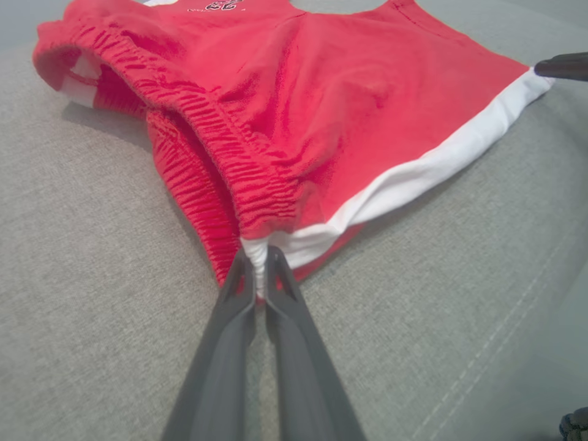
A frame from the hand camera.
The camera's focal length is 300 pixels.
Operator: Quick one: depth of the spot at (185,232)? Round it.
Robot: About 13 cm.
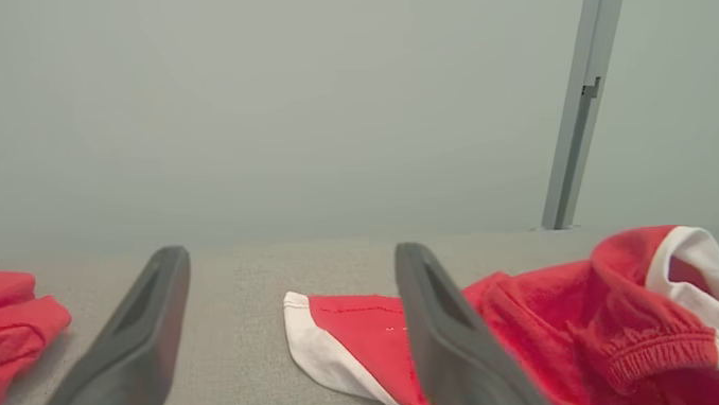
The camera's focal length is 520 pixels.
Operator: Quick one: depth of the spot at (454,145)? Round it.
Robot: About 88 cm.
